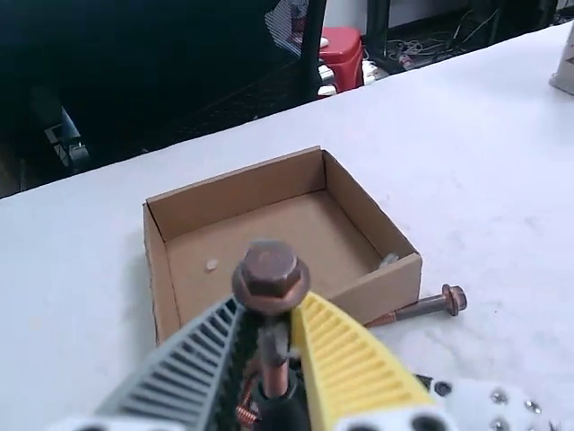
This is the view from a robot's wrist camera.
Between point (341,391) and the copper bolt @ (271,272), how far is it?
~3.3cm
Which one is deeper in the image, point (510,256) or point (341,391)?
Point (510,256)
In terms of distance to the camera, which is greater: the copper bolt @ (271,272) or point (299,185)?
Point (299,185)
Point (143,389) is how far from the camera?
~8.2cm
Which one is less deep in the scene, point (549,354) or point (165,356)?
Point (165,356)
Please estimate how far point (165,356) lies from point (143,389).
~0.9cm
how far apart point (549,354) and point (430,369)
~8.1cm
